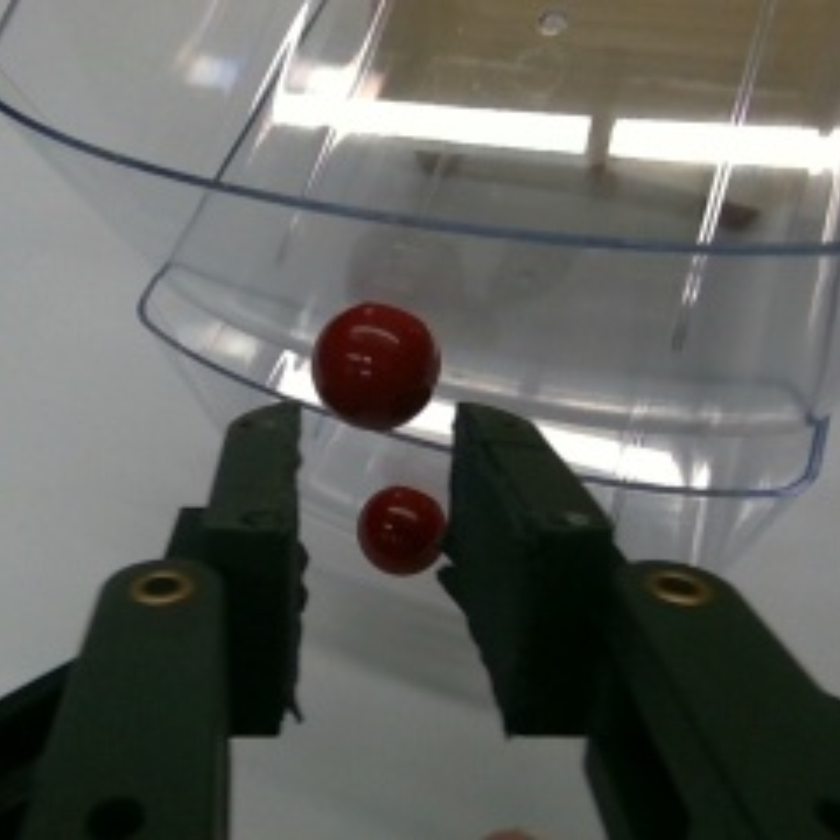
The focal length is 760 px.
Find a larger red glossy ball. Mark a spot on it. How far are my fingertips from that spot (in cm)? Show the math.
Where the fingertips would meet: at (373, 463), depth ≈ 11.2 cm
Larger red glossy ball: at (376, 365), depth ≈ 10.5 cm
Ahead = object depth - fingertip depth = 10.5 - 11.2 = -0.7 cm
Right of the fingertips ≈ 0.0 cm
Down from the fingertips ≈ -1.4 cm
Straight-line distance = √(ahead² + right² + down²) = √((-0.7)² + 0.0² + (-1.4)²) = 1.6 cm
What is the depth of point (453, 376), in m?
0.21
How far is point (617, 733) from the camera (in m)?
0.07
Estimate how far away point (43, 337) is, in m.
0.24
